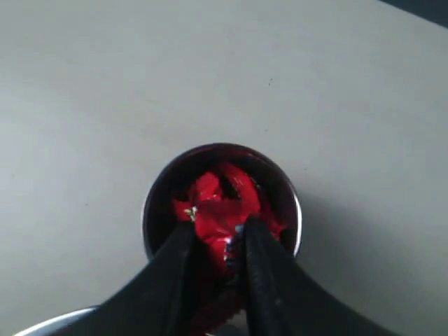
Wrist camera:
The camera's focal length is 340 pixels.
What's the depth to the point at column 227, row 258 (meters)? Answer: 0.103 m
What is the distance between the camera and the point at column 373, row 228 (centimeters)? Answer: 21.5 cm
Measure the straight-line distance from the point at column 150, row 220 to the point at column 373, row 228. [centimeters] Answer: 14.5 cm
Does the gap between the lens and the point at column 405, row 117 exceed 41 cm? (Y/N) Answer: N
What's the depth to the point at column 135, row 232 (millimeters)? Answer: 214 mm
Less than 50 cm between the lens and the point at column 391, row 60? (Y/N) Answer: Y
